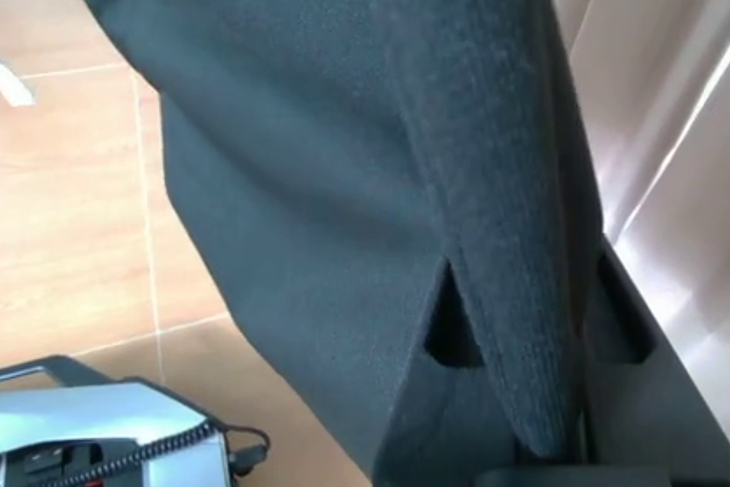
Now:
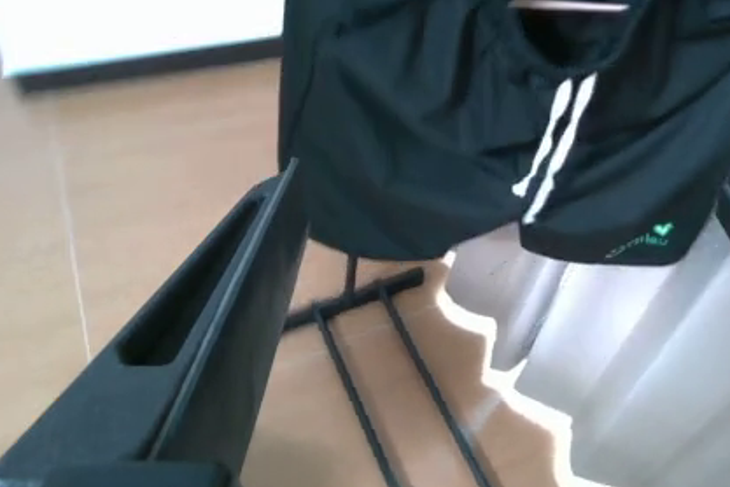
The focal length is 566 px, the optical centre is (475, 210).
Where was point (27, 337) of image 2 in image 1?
[96, 235]
